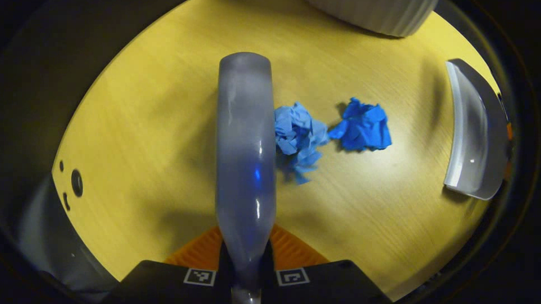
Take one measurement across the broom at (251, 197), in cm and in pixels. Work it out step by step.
True span ≈ 3.7 cm
Edge pixels: (215, 197), (275, 197)
Apparent span = 275 - 215 = 60 px
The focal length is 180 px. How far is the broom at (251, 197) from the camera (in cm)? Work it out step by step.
Distance = focal length × true span / apparent span = 180 × 3.7 / 60 = 11.1 cm
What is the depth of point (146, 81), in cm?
18.9
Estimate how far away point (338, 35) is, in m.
0.149
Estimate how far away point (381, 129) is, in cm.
11.0
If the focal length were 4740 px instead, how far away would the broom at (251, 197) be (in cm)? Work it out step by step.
Distance = focal length × true span / apparent span = 4740 × 3.7 / 60 = 292.3 cm
